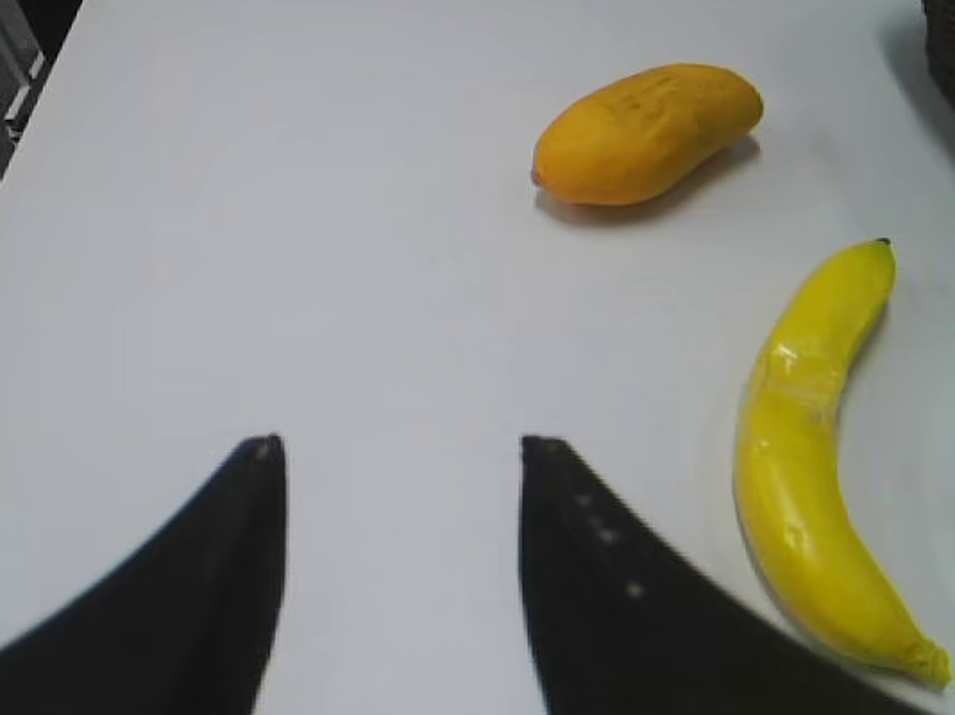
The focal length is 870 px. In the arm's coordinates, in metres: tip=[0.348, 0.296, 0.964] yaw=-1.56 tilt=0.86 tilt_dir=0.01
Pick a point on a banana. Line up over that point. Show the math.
Banana: at (818, 565)
Where the gripper would land: (389, 655)
Gap right in the picture ≈ 0.132 m
Gap up in the picture ≈ 0.024 m
Picture right, in the arm's axes = (cos(yaw), sin(yaw)) = (cos(-1.56), sin(-1.56)) = (0.011, -1.000)
Picture up, in the arm's axes = (-sin(yaw), cos(yaw)) = (1.000, 0.011)
Move = gap right × picture right + gap up × picture up = 0.132 × (0.011, -1.000) + 0.024 × (1.000, 0.011) = (0.025, -0.132) m
New position = tip + move = (0.348, 0.296) + (0.025, -0.132) = (0.373, 0.164) m
Length of the move = √(0.025² + (-0.132)²) = 0.134 m
Lined up before the move (within 0.02 m)? 0.134 ≥ 0.02, so no
